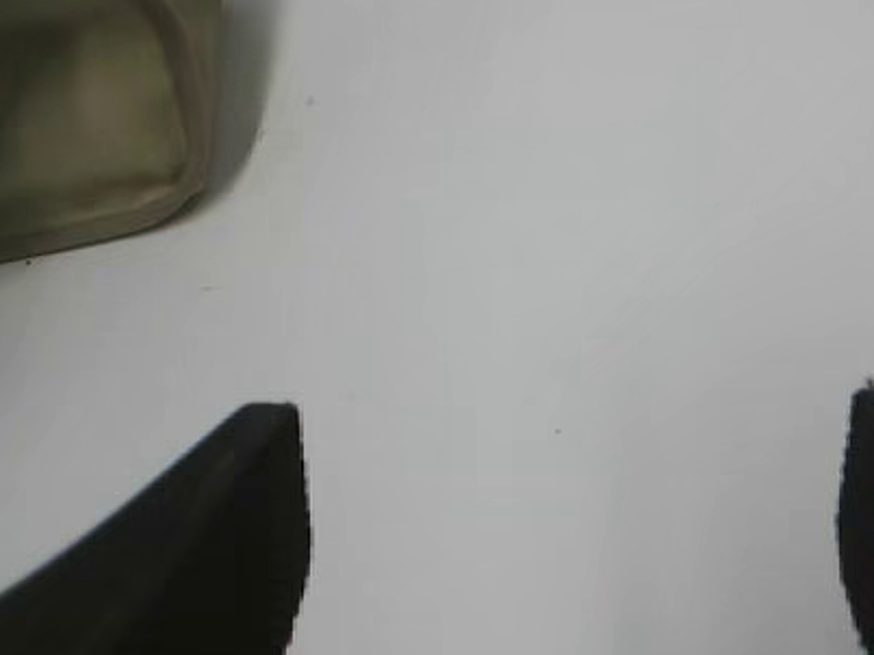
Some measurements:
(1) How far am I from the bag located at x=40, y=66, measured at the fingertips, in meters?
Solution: 0.354
